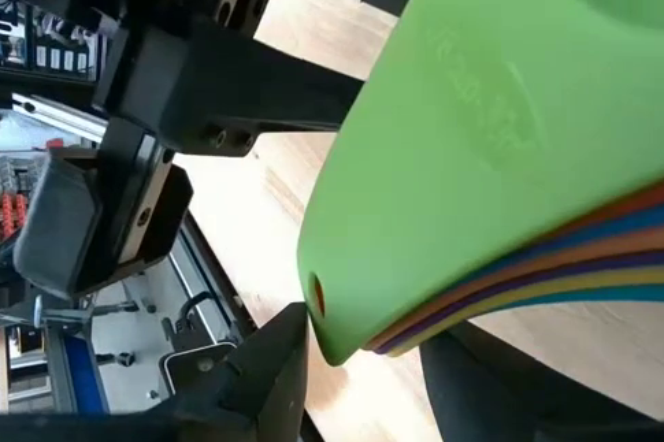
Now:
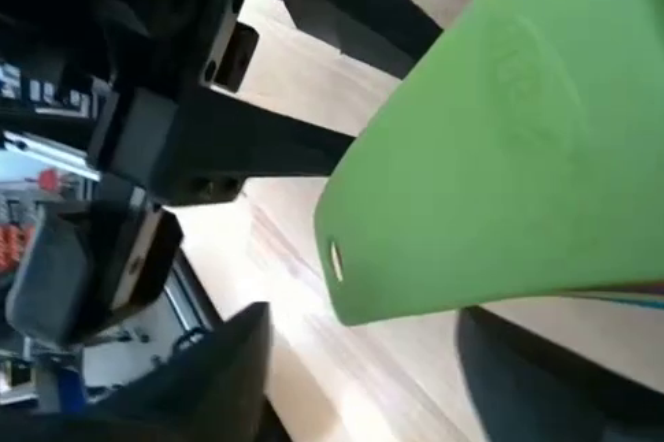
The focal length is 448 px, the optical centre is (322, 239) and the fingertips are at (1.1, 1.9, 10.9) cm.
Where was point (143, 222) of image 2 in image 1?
[151, 173]
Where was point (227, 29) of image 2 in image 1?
out of view
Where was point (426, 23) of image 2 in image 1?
out of view
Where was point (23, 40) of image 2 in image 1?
out of view
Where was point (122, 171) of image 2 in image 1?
[131, 116]
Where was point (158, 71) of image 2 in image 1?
[167, 6]
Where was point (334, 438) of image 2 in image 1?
[347, 403]
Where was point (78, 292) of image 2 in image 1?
[86, 240]
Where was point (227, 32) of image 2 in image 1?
out of view
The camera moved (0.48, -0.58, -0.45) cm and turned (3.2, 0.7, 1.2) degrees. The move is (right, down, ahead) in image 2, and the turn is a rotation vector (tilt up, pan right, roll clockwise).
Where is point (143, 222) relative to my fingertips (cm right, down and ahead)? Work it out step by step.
Match in image 1: (151, 173)
Lens distortion: small
Without the rotation = (151, 173) rotated by (-3.2, -0.7, -1.2) degrees = (145, 202)
Parallax in y = 202 - 222 = -20 px
Pixels from centre = 202 - 239 = -37 px
Depth = (focal length * move down - pixels from centre * move ahead) / parallax = (448 * (-0.58) - (-37) * (-0.45)) / (-20) = (-259.84 - 16.65) / (-20) = -276.49 / (-20) = 13.8 cm
Right of the camera = (x - centre x) * depth / focal length = (143 - 322) * 13.8 / 448 = -5.5 cm
Down from the camera = (y - centre y) * depth / focal length = (222 - 239) * 13.8 / 448 = -0.5 cm
From the fingertips = (right, down, depth) - fingertips = (-5.5, -0.5, 13.8) - (1.1, 1.9, 10.9) = (-6.6, -2.4, 2.9) cm
If I closed now, would that point be between the fingertips? no
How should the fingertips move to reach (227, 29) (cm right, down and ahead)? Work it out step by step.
Match in image 1: out of view, so can't triangulate
Depth ~ 12.5 cm
Right of the camera = (x - centre x) * depth / focal length = (227 - 322) * 12.5 / 448 = -2.7 cm
Down from the camera = (y - centre y) * depth / focal length = (29 - 239) * 12.5 / 448 = -5.9 cm
From the fingertips = (right, down, depth) - fingertips = (-2.7, -5.9, 12.5) - (1.1, 1.9, 10.9) = (-3.8, -7.8, 1.6) cm
If I closed now, would that point be between the fingertips? no
